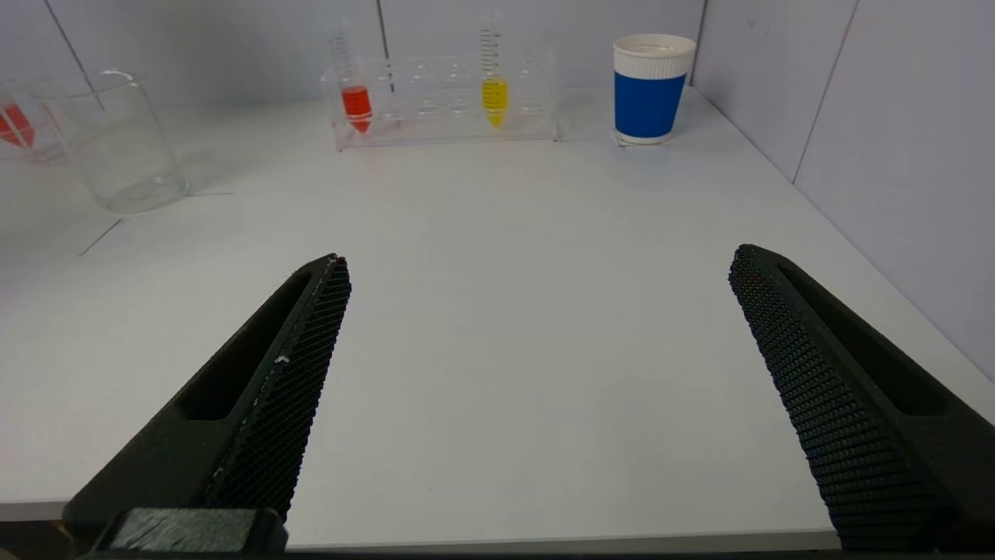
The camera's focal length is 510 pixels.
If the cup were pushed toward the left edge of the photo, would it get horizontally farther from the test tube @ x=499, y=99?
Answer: no
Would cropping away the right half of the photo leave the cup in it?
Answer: no
